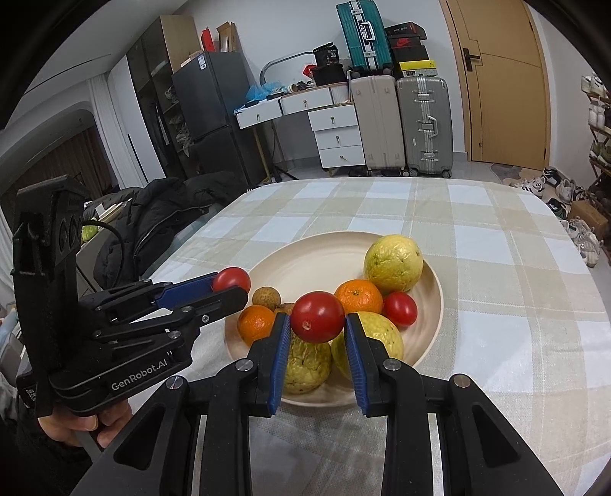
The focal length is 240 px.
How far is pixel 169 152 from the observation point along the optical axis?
89.33 inches

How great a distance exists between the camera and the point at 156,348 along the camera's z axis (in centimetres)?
9.0

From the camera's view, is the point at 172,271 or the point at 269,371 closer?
the point at 269,371

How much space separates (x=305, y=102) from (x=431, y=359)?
191.1 cm

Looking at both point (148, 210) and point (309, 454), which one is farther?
point (148, 210)

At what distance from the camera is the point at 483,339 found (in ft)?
0.540

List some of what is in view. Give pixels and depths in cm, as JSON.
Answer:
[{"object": "black jacket", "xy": [160, 213], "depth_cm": 66.2}, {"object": "yellow-green guava", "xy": [393, 264], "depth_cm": 19.8}, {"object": "brown longan", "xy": [266, 297], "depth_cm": 23.0}, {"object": "small red tomato", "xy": [399, 307], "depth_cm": 18.8}, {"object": "cream plate", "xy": [328, 264], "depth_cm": 28.8}]

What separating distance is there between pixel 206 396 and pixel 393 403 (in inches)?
2.47

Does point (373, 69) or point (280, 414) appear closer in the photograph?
point (280, 414)

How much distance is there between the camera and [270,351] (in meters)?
0.090

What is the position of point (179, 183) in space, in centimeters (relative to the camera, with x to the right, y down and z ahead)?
(-54.2, -31.8, 77.2)

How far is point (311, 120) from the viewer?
1.594m

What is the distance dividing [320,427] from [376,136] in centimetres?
180.6

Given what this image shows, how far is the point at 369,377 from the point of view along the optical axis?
75 mm

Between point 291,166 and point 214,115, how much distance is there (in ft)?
3.260

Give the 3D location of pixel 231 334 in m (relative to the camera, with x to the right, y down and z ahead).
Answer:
(-0.082, 0.068, 0.211)

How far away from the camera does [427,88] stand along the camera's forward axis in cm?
111.6

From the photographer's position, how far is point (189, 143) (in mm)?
2111
